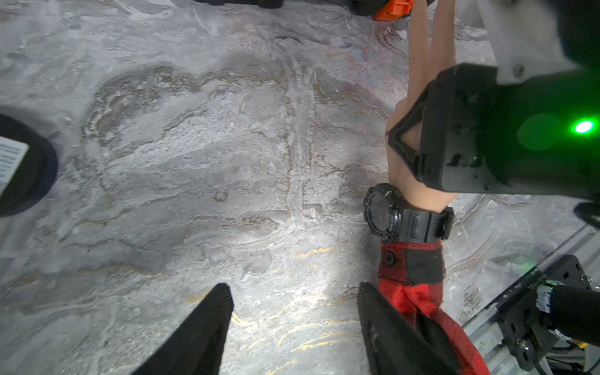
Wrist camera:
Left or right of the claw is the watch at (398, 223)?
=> right
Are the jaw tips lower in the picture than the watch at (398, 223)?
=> yes
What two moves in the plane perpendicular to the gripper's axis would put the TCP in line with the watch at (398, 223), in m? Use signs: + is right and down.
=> 0.097, 0.035
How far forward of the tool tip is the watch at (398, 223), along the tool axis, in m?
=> 0.094
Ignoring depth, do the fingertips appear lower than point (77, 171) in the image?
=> yes
